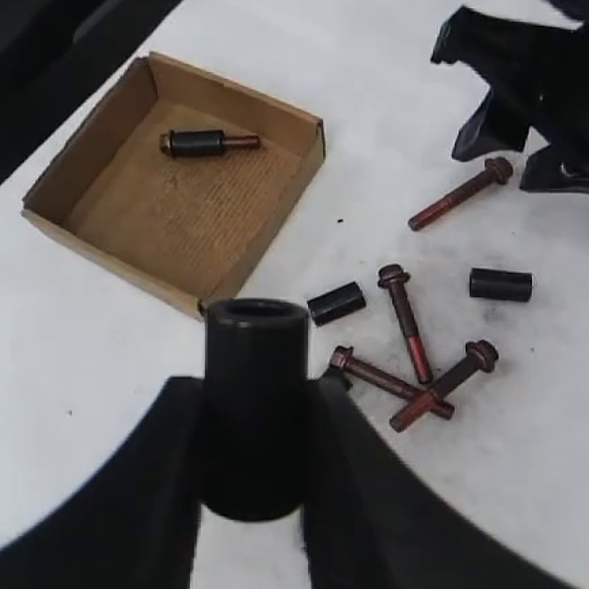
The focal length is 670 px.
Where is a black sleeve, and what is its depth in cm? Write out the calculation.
Location: (254, 357)
Edge pixels: (248, 521), (255, 299)
Span in the image = √((255 - 248)² + (521 - 299)²) = 222 px
True span ≈ 3.6 cm
Distance = focal length · true span / span in the image = 670 · 3.6 / 222 = 10.9 cm
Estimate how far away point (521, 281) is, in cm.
38.9
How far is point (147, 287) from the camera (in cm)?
43.6
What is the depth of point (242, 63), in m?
0.52
